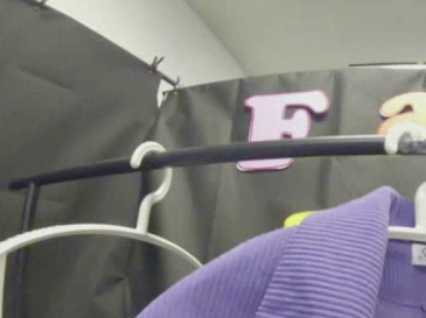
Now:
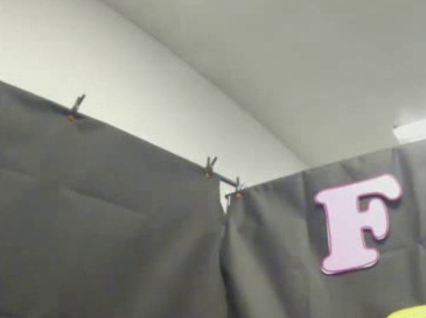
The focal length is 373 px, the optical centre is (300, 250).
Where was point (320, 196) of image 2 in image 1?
[250, 100]
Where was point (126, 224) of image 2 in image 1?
[61, 104]
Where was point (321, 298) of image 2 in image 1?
[229, 192]
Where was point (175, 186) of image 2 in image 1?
[116, 76]
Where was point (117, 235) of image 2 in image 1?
[50, 113]
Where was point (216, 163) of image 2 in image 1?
[161, 63]
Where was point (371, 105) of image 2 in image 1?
[333, 38]
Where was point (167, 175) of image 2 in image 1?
[111, 65]
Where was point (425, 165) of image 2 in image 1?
[357, 90]
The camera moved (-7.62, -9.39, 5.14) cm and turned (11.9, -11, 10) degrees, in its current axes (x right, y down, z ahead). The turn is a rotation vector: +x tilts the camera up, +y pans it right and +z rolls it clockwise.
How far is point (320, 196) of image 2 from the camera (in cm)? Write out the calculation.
Same point in image 1: (250, 100)
Lens distortion: too large to triangulate
Estimated depth ≈ 122.1 cm
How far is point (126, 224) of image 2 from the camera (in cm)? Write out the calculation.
Same point in image 1: (61, 104)
Lens distortion: too large to triangulate
Estimated depth ≈ 104.7 cm
